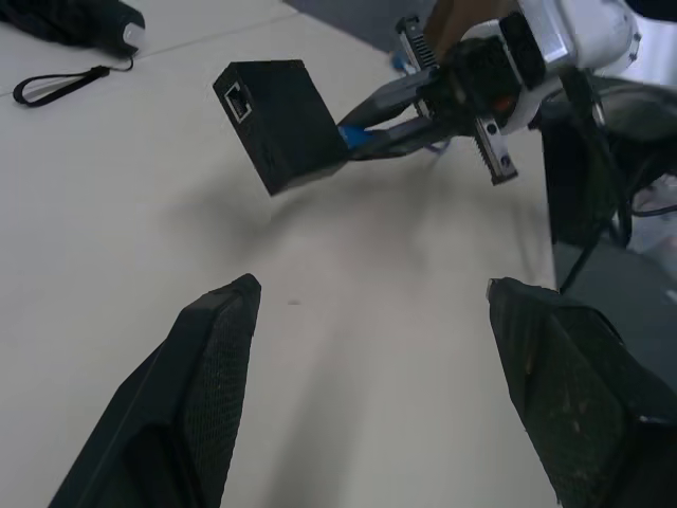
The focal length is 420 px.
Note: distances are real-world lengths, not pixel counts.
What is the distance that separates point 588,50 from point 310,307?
0.197 meters

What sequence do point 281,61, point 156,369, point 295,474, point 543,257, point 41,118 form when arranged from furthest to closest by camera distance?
1. point 543,257
2. point 41,118
3. point 281,61
4. point 295,474
5. point 156,369

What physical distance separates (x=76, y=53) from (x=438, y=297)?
33.2 cm

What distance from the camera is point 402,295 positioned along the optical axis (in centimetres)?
25.3

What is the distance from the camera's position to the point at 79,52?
325 millimetres

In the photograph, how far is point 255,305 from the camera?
0.102 meters

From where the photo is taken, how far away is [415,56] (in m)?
0.264

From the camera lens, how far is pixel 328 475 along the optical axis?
0.545 ft

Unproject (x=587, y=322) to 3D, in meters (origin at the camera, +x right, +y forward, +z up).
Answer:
(0.043, 0.071, -0.011)

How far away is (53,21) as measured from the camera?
1.035ft

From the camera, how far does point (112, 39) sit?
13.02 inches

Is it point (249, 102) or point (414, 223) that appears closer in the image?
point (249, 102)

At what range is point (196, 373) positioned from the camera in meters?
0.063

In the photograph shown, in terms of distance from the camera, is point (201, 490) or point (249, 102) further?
point (249, 102)

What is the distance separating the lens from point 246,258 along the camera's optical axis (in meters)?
0.231

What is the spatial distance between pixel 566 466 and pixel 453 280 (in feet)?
0.708

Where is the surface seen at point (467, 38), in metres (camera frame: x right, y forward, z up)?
(0.074, 0.238, 0.125)

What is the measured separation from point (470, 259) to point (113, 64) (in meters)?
0.318

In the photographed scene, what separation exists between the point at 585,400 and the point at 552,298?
0.022 meters

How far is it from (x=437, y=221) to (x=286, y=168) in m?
0.167

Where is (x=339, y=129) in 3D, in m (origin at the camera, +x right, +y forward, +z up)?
(0.000, 0.235, 0.071)

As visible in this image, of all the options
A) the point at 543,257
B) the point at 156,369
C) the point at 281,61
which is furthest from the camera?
the point at 543,257

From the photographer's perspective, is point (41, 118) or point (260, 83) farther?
point (41, 118)
